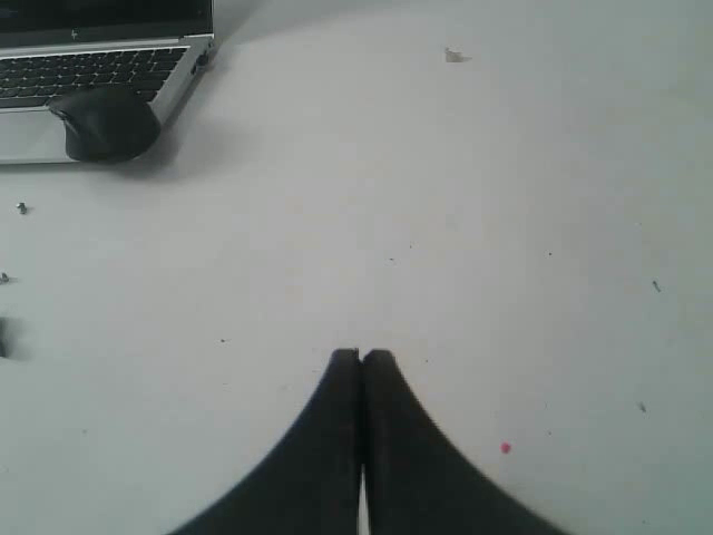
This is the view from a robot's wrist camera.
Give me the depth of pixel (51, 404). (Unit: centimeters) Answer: Approx. 27.7cm.
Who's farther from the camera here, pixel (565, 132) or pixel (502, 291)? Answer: Pixel (565, 132).
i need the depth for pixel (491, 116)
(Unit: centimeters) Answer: Approx. 42.6cm.
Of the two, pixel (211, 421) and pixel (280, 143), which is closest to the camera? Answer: Pixel (211, 421).
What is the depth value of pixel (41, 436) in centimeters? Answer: Approx. 26.5cm.
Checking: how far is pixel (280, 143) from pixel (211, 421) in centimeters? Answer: Approx. 23.5cm.
